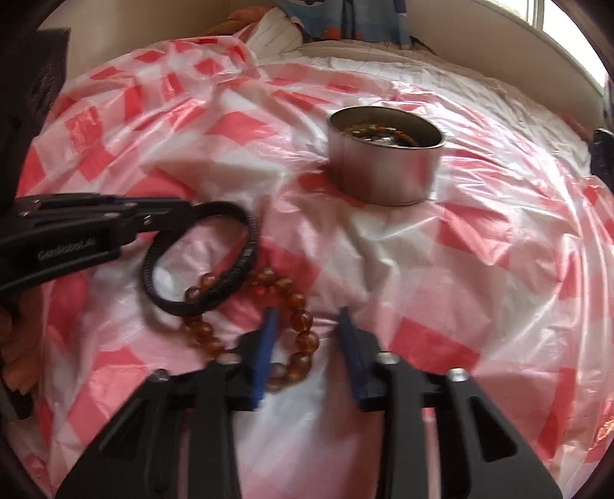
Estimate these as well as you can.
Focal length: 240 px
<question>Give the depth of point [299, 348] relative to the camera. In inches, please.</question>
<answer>Its depth is about 4.1 in.</answer>
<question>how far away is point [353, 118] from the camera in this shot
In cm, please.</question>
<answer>19.1 cm.</answer>
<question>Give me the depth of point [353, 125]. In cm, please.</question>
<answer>Its depth is about 19.5 cm.</answer>
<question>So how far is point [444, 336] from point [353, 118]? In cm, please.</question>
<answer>Around 19.5 cm.</answer>
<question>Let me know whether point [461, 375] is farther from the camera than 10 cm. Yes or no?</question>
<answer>No.</answer>
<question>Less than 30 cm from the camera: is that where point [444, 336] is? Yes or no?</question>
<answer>Yes.</answer>
